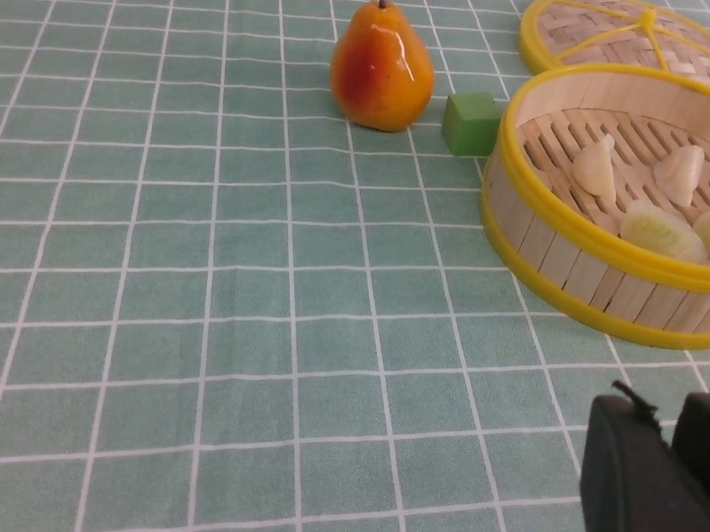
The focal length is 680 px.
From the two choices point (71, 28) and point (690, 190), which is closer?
point (690, 190)

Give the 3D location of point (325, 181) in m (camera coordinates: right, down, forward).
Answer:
(-0.021, -0.059, 0.479)

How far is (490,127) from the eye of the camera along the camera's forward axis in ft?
1.646

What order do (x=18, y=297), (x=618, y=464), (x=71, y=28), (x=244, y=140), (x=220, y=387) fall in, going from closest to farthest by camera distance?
(x=618, y=464) < (x=220, y=387) < (x=18, y=297) < (x=244, y=140) < (x=71, y=28)

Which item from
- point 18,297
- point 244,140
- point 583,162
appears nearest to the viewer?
point 18,297

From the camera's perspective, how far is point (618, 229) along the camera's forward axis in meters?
0.429

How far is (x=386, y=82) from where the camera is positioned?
485 mm

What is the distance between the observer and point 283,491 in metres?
0.321

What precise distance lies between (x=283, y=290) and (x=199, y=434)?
10.3 centimetres

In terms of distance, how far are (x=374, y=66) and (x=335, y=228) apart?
123 mm

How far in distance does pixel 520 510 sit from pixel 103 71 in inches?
17.57

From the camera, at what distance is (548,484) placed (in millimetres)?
334

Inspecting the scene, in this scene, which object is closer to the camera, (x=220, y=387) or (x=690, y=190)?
(x=220, y=387)

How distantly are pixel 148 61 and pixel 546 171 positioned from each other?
0.332 meters

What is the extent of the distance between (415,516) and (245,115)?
1.094 ft

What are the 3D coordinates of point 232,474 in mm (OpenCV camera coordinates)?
(-58, 99, 324)

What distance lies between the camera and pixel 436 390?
367 millimetres

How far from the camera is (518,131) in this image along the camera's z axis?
0.492m

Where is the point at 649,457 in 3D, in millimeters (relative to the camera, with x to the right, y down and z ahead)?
(39, 26, 88)

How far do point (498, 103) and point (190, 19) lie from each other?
28.2 centimetres

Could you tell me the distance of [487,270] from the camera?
43.4cm

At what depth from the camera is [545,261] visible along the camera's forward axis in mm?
405

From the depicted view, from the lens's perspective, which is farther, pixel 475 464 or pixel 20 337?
pixel 20 337
